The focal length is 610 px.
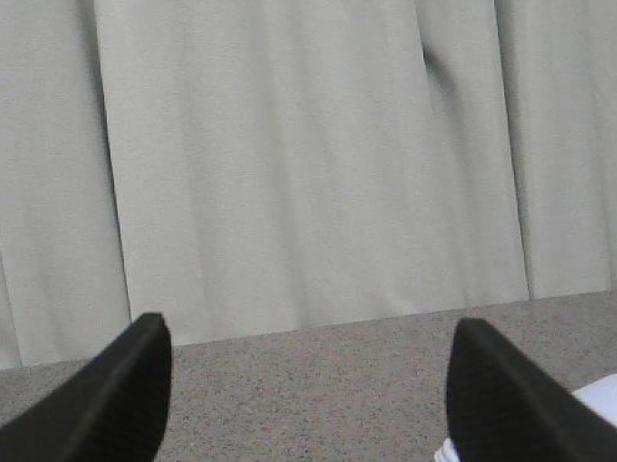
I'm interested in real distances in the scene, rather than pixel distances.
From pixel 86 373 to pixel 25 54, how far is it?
604 millimetres

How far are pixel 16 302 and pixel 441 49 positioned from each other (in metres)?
0.519

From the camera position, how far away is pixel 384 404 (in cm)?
51.8

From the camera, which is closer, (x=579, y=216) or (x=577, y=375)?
(x=577, y=375)

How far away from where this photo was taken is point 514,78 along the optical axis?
622 millimetres

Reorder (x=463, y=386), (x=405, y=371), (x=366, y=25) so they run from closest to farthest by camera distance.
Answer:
(x=463, y=386)
(x=405, y=371)
(x=366, y=25)

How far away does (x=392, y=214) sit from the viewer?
2.159 ft

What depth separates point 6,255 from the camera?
65.0cm

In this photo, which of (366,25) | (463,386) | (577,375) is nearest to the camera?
(463,386)

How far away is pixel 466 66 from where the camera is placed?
24.23 inches

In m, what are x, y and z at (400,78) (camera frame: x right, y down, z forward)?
(0.094, -0.156, 0.618)

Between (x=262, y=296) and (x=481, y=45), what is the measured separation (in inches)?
13.76

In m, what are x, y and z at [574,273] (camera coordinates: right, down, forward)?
(0.293, 0.047, 0.683)

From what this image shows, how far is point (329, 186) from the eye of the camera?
0.657 m

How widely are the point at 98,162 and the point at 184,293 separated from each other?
0.166 m

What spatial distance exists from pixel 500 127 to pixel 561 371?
0.247 metres

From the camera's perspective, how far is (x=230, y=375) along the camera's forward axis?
59.9 centimetres

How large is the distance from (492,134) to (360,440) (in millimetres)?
336

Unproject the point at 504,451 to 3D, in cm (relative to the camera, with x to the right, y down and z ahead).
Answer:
(2.8, 3.1, 9.1)

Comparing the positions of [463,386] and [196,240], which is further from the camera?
[196,240]

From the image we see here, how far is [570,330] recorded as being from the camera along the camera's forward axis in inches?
23.93

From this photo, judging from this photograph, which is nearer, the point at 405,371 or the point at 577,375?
the point at 577,375

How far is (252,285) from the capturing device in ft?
2.206
